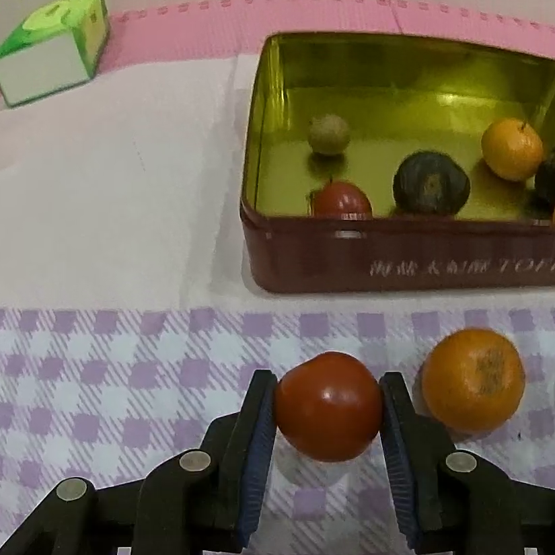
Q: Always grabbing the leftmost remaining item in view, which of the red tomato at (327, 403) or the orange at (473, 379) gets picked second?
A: the orange
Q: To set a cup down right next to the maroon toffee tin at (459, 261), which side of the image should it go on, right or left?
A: right
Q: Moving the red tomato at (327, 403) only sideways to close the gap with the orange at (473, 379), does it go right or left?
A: right
